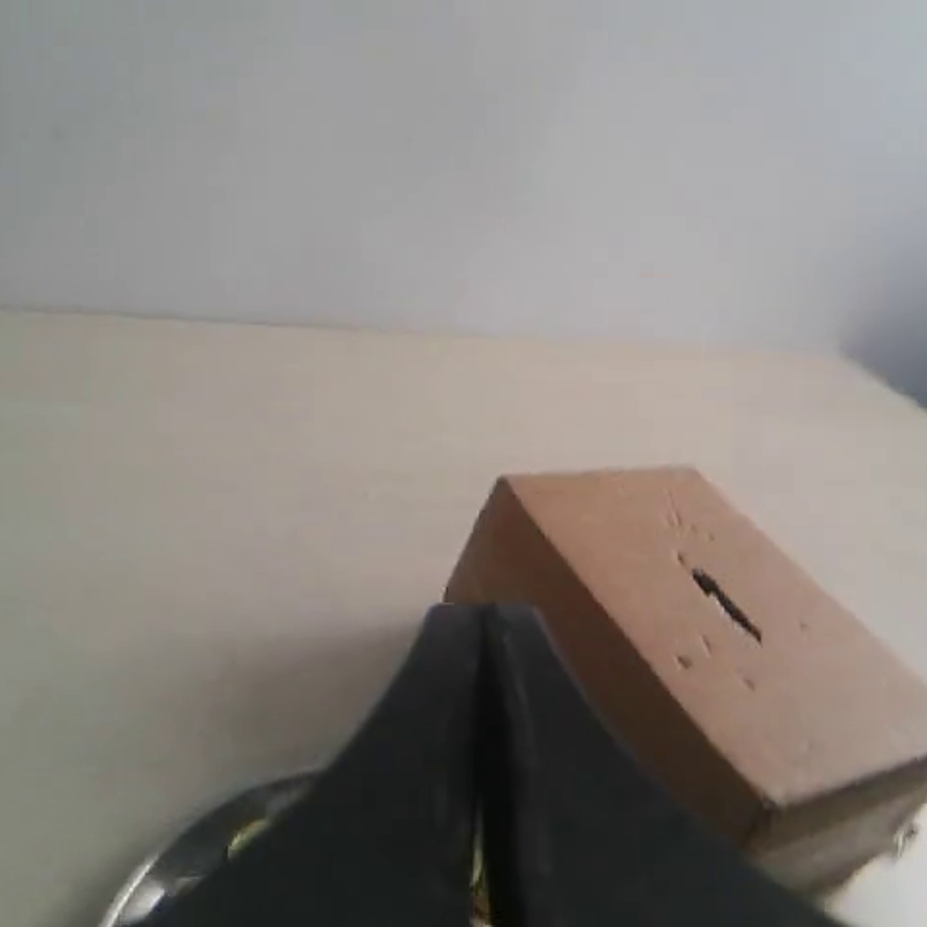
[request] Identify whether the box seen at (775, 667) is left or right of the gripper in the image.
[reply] right
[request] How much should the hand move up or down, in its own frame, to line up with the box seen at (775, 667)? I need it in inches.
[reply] down: 6.2
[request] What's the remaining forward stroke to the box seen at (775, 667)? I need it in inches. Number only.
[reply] 8.9
